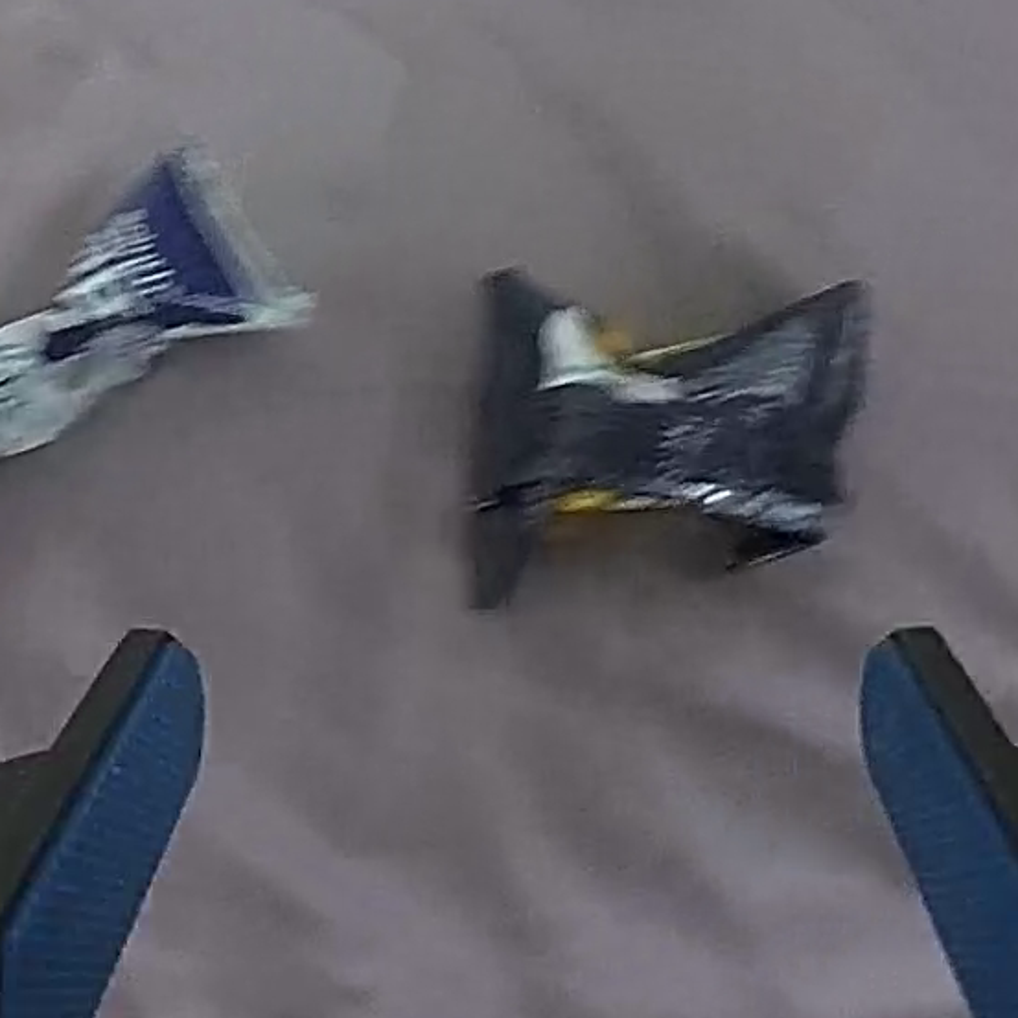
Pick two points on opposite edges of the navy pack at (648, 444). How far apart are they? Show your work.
True span ≈ 6.5 cm
Opposite edges: (471, 439), (841, 451)
Apparent span = √((841 - 471)² + (451 - 439)²) = 370 px
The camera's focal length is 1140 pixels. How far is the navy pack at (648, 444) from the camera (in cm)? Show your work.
Distance from the camera = focal length × true span / apparent span = 1140 × 6.5 / 370 = 20.0 cm
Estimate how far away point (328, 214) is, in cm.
23.3
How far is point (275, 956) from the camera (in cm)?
17.3
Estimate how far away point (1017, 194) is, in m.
0.23
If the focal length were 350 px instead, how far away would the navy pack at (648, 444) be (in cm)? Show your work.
Distance from the camera = focal length × true span / apparent span = 350 × 6.5 / 370 = 6.1 cm
